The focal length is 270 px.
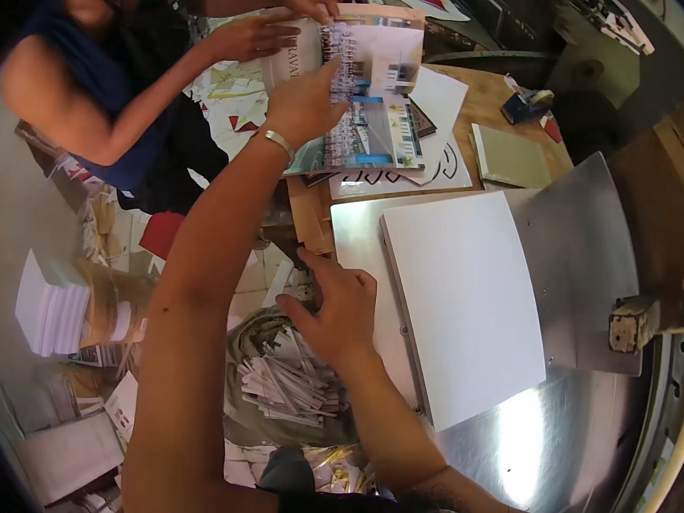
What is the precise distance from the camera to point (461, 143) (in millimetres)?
482

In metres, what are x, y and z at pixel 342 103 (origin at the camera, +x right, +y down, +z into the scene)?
(-0.002, -0.225, 0.346)

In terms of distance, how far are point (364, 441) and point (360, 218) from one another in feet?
1.037

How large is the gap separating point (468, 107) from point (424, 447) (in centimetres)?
66.7

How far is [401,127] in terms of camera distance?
464 mm

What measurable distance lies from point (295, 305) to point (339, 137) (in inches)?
12.53

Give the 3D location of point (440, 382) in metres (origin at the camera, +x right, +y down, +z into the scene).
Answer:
(0.125, 0.163, 0.298)

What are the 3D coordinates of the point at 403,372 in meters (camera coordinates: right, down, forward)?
(0.095, 0.182, 0.379)

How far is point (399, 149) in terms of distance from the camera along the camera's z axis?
0.452 metres

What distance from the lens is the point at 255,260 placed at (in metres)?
1.134

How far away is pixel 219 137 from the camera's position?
1285 millimetres

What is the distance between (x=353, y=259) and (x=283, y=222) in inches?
7.59

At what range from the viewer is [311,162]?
1.464ft

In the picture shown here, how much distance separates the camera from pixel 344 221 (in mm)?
391

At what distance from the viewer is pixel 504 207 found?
343 mm

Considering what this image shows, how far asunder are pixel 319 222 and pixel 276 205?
0.102 meters

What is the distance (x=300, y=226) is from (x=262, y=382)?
1.587 feet

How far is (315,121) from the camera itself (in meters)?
0.305
